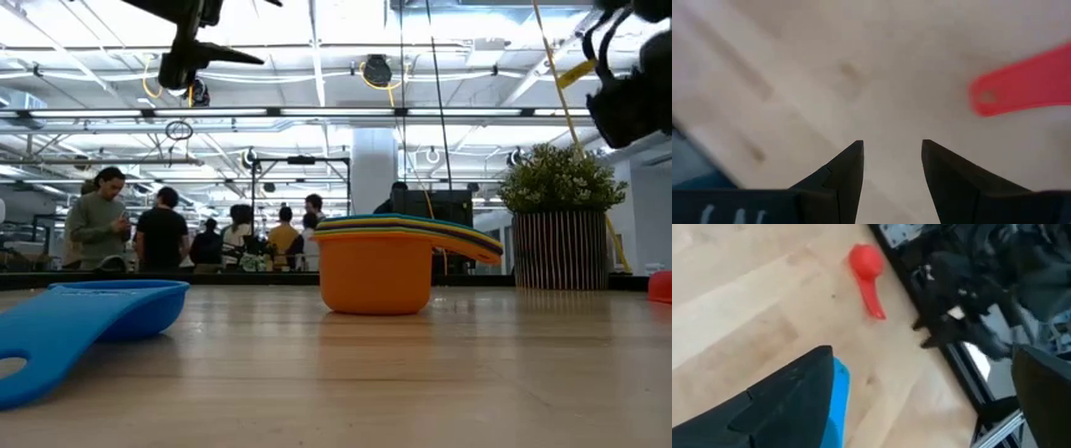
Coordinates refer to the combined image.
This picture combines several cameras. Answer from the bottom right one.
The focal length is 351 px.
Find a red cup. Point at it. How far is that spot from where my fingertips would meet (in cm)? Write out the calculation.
Where the fingertips would meet: at (926, 364), depth: about 11.0 cm
Red cup: at (867, 279), depth: about 57.2 cm
Ahead = object depth - fingertip depth = 57.2 - 11.0 = 46.2 cm
Right of the fingertips: about -5.4 cm
Down from the fingertips: about -5.7 cm
Total distance = sqrt(ahead^2 + right^2 + down^2) = sqrt(46.2^2 + (-5.4)^2 + (-5.7)^2) = 46.9 cm
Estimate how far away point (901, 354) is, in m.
0.589
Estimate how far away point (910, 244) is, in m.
0.655
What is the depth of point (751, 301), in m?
0.390
